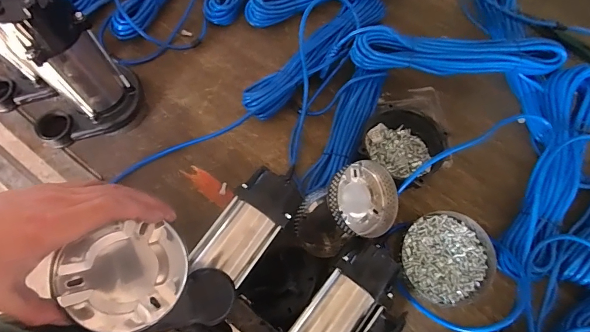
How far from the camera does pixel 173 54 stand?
0.698 metres

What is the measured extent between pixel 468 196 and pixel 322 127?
0.893 feet

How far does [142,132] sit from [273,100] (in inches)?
9.64

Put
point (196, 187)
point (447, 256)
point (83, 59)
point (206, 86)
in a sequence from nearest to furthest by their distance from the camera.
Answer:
point (83, 59) → point (447, 256) → point (196, 187) → point (206, 86)

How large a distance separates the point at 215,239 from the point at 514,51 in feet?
1.846

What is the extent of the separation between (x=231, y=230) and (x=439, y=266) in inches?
12.30

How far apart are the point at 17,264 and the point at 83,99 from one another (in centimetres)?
34.1

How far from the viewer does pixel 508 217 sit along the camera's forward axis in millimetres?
600

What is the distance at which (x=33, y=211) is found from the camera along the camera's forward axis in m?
0.270

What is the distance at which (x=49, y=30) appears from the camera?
17.00 inches

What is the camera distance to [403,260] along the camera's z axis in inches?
21.43

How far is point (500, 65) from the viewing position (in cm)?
60.3

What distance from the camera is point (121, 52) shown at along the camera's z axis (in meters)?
0.693

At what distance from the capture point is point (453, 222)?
22.15 inches

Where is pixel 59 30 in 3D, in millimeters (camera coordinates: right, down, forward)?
(-287, -164, 441)

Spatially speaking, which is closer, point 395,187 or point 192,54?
point 395,187

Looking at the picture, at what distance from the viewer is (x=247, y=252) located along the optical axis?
0.495 m

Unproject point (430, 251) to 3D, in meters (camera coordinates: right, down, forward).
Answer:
(0.205, 0.129, 0.549)

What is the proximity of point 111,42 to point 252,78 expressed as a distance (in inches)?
11.00

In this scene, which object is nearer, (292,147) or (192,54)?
(292,147)

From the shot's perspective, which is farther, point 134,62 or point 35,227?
point 134,62

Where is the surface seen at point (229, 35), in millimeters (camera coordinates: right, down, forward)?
(-132, -261, 729)

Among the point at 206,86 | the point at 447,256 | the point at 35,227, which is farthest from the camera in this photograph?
the point at 206,86
